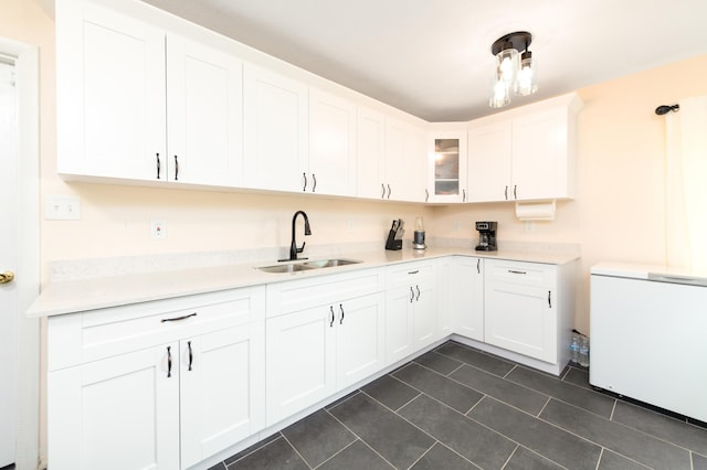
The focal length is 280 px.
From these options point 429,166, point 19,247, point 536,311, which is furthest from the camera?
point 429,166

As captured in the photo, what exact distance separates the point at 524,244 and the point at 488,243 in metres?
0.33

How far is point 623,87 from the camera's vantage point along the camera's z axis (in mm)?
2322

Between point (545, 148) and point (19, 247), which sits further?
point (545, 148)

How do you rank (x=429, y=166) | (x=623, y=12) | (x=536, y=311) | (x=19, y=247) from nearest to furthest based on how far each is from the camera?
(x=19, y=247), (x=623, y=12), (x=536, y=311), (x=429, y=166)

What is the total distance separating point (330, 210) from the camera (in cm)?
254

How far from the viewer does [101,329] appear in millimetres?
1087

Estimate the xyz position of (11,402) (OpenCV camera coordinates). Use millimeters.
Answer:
(-1669, 817, 1372)

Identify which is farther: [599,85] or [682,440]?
[599,85]

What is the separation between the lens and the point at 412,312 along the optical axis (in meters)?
2.39

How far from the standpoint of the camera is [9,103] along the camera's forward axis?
1.36 meters

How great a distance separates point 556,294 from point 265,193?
2.35 metres

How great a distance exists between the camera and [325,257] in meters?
2.38

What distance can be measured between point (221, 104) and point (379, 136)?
1.32m

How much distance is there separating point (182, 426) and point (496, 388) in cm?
200

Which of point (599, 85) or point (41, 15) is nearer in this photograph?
point (41, 15)

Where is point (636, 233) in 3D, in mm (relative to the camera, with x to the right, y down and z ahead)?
(2296, -13, 2277)

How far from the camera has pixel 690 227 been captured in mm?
1970

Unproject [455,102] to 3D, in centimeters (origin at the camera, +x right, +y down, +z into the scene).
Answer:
(101, -132, 278)

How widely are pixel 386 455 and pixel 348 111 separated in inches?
88.8

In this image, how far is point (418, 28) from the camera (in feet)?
5.64

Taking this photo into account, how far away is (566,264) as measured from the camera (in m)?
2.33

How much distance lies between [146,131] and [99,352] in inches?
39.5
